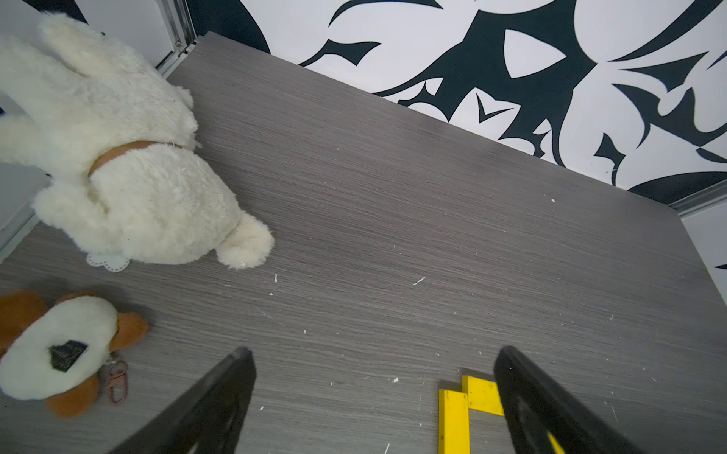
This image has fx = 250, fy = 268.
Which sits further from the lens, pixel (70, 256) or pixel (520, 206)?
Pixel (520, 206)

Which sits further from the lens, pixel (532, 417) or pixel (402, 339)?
Pixel (402, 339)

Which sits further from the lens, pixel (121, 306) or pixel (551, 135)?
Pixel (551, 135)

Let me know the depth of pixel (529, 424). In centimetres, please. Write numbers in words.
Seven centimetres

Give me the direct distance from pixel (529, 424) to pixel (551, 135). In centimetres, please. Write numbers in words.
Sixty-six centimetres

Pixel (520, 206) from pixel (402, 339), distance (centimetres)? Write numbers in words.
Thirty-five centimetres

